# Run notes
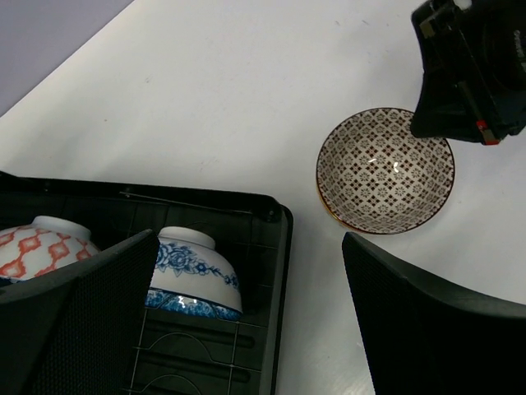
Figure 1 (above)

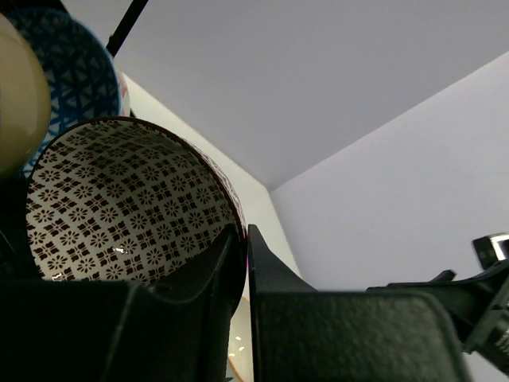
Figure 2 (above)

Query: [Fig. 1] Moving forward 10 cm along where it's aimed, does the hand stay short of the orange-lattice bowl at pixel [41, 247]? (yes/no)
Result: no
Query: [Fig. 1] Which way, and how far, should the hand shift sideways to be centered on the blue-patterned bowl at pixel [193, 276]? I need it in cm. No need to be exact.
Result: 4 cm left
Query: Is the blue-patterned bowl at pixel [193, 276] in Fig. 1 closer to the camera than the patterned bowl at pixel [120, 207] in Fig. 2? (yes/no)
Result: no
